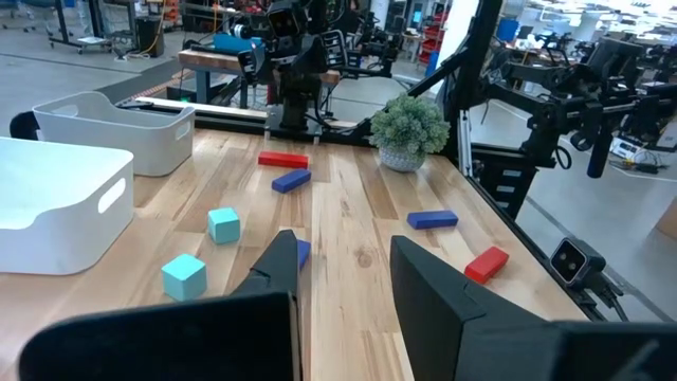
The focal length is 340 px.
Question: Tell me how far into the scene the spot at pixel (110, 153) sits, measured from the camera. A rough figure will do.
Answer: 0.4 m

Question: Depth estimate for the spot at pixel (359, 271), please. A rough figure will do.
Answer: 0.4 m

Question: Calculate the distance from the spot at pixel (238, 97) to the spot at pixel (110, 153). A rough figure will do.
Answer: 2.2 m

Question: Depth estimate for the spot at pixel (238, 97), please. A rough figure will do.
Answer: 2.4 m

